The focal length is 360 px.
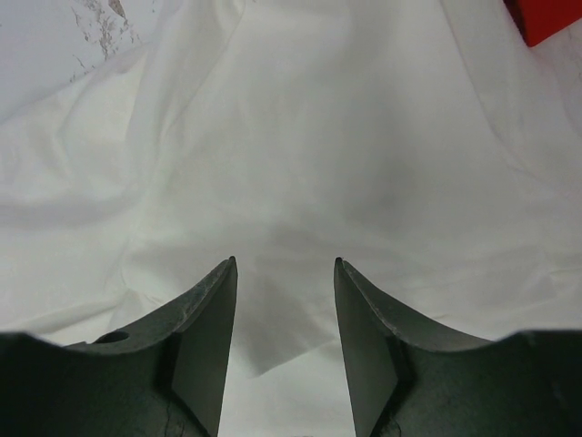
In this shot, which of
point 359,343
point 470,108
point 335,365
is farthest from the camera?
point 335,365

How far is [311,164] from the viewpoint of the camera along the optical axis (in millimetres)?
179

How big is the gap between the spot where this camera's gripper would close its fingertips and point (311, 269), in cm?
3.7

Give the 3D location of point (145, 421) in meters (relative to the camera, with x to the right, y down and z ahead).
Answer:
(-0.025, 0.035, 0.062)

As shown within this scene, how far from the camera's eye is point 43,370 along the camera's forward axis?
3.8cm

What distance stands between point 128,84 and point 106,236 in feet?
0.30

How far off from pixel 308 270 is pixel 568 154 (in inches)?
4.99

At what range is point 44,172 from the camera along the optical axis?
0.22m

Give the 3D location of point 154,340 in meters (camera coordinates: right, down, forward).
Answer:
(-0.027, 0.024, 0.071)

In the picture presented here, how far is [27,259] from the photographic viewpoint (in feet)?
0.77

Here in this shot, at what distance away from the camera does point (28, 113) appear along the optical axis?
8.78 inches

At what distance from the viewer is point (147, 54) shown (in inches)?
7.79

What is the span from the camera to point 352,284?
113mm

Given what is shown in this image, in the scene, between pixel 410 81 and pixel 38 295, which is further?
pixel 38 295

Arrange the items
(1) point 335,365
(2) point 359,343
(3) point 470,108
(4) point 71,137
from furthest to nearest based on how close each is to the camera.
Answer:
1. (4) point 71,137
2. (1) point 335,365
3. (3) point 470,108
4. (2) point 359,343

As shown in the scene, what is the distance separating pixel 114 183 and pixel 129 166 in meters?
0.01

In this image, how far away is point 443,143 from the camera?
0.533ft

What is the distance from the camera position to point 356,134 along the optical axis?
6.77 inches

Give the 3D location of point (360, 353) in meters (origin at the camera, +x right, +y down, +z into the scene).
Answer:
(0.020, 0.037, 0.098)

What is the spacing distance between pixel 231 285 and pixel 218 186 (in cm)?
7.5

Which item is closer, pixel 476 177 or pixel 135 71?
pixel 476 177

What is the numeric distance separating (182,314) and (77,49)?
0.658ft

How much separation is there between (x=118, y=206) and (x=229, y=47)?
0.364 feet

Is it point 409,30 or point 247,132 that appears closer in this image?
point 409,30

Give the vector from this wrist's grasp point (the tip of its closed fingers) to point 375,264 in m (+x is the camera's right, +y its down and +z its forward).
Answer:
(0.044, 0.001, 0.026)

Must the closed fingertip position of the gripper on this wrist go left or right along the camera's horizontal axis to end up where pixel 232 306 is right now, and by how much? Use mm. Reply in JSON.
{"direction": "left", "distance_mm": 20}

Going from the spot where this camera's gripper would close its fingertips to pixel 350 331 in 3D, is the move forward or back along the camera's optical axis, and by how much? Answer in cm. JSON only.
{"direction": "back", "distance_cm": 3.7}
